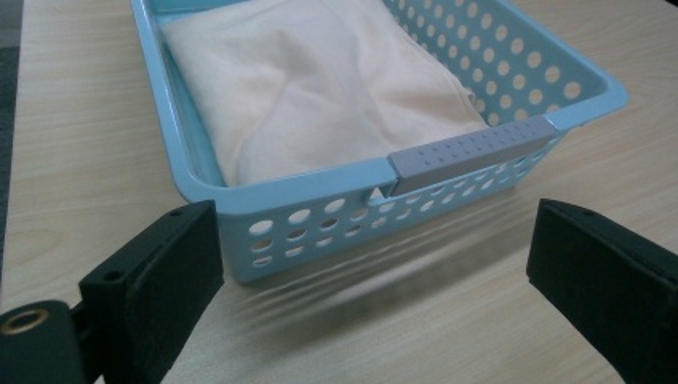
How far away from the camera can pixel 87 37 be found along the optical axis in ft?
0.883

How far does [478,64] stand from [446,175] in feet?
0.498

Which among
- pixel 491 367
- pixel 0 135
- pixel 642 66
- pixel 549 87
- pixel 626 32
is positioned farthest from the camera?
pixel 0 135

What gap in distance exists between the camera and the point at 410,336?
0.550ft

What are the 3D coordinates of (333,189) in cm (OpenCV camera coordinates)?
(-0.2, -0.1, 10.9)

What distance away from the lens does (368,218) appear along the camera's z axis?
0.167 meters

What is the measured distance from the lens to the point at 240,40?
0.234 m

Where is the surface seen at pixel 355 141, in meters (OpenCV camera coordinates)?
(0.009, -0.028, 0.193)

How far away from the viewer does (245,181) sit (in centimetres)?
17.8

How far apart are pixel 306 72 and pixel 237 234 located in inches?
4.86

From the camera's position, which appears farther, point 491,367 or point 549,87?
point 549,87

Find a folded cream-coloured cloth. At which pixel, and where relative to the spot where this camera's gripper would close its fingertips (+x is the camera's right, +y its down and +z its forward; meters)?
(320, 88), offset (-0.020, -0.067, 0.088)

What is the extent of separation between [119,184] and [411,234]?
16.9 centimetres

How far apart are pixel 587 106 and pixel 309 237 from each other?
0.467ft

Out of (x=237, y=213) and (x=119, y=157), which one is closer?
(x=237, y=213)

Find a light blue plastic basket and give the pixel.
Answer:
[320,208]

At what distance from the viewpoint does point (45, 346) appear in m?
0.051

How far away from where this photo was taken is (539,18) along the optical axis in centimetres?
42.0

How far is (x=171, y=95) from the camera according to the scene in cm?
12.5
